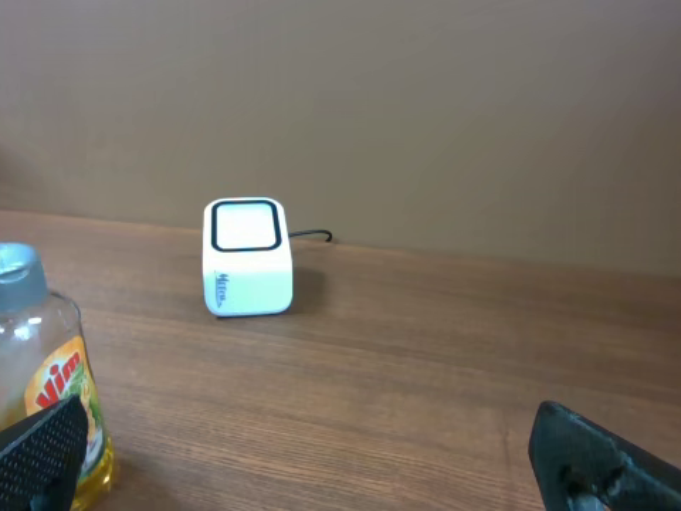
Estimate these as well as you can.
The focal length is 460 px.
Operator: Which is nearer in depth, the spot at pixel (583, 440) or the spot at pixel (481, 240)?
Robot: The spot at pixel (583, 440)
Operator: For this image, determine the depth of the spot at pixel (10, 193). I need it in centimeters. A rough figure will do.
Robot: 70 cm
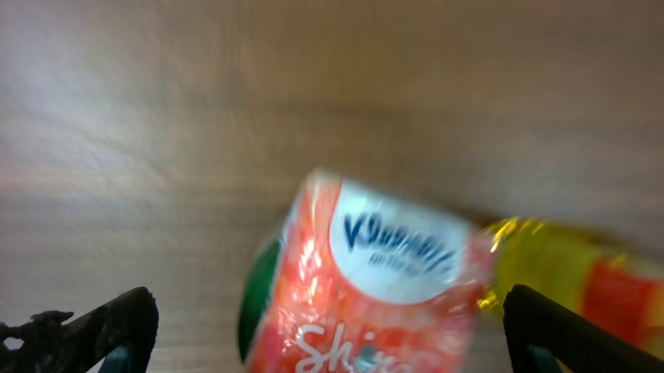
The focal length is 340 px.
Operator: Which is nearer in depth, the spot at pixel (568, 256) or the spot at pixel (189, 347)?
Robot: The spot at pixel (568, 256)
Operator: For this image, determine the depth of the spot at pixel (29, 162). I need it in centimeters. A rough figure will do.
Robot: 18 cm
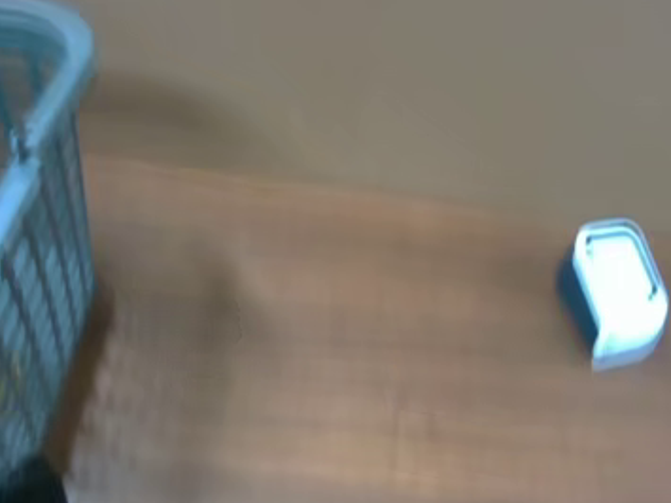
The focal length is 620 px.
Operator: For this image, determine the depth of the spot at pixel (490, 246). I need it in centimeters. A rough figure will do.
Robot: 75 cm
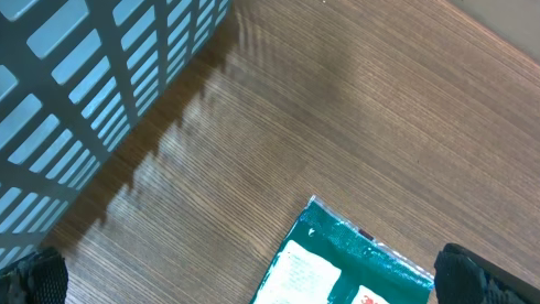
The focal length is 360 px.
Operator: For this image, determine the depth of the spot at pixel (373, 224). I need it in centimeters. A rough figure will do.
Robot: 35 cm
